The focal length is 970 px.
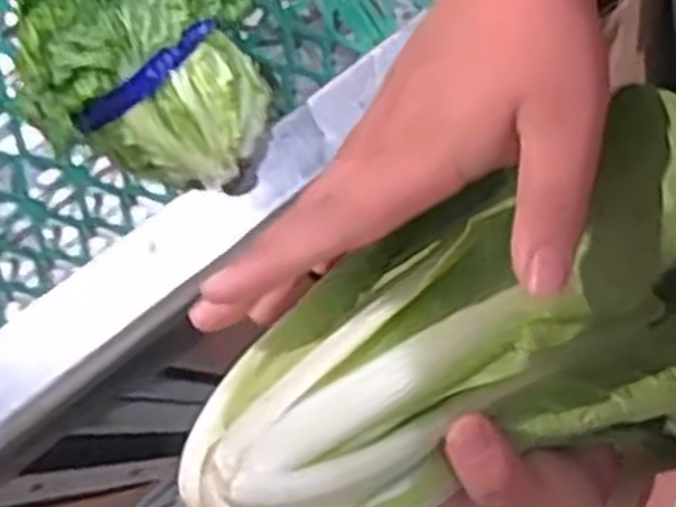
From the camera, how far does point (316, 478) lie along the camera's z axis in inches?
12.65

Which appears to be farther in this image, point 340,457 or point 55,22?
point 55,22

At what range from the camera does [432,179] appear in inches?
12.61

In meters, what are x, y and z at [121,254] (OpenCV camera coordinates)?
(-0.141, 0.000, 0.676)

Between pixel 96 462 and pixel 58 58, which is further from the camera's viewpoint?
pixel 96 462

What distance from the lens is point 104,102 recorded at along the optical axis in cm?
59.1

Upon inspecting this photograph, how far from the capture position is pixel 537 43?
0.314m

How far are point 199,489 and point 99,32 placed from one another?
1.035 feet

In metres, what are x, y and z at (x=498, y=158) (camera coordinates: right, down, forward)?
(0.054, -0.032, 0.327)

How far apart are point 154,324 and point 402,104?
39.7cm

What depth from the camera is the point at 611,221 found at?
0.337m

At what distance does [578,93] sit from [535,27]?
2.7cm

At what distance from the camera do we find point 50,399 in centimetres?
68.5

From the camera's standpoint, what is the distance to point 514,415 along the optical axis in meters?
0.365

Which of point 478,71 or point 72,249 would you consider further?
point 72,249

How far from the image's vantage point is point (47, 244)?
73.2 centimetres

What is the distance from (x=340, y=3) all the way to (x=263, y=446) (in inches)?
18.48

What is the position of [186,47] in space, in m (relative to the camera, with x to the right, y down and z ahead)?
(-0.090, -0.125, 0.609)

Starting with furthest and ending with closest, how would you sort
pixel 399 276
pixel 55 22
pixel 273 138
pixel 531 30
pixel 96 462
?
1. pixel 96 462
2. pixel 273 138
3. pixel 55 22
4. pixel 399 276
5. pixel 531 30

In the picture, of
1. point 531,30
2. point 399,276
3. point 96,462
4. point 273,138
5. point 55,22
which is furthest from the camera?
point 96,462

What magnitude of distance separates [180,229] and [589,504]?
1.213ft

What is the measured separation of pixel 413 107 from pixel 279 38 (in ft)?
1.349

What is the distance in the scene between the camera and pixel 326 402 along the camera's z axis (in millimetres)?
326
